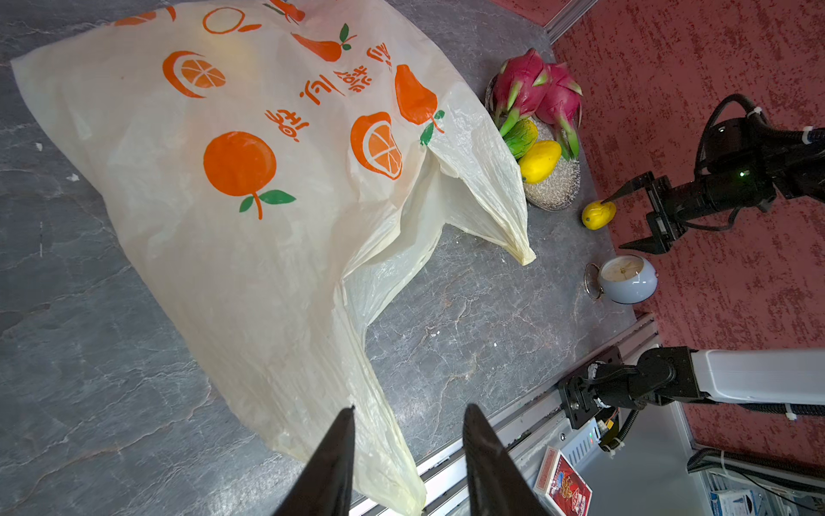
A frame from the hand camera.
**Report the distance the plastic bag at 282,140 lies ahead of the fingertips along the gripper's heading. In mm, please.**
140 mm

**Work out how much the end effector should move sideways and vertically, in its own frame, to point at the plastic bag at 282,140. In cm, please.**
8.4 cm to the left, then 6.5 cm up

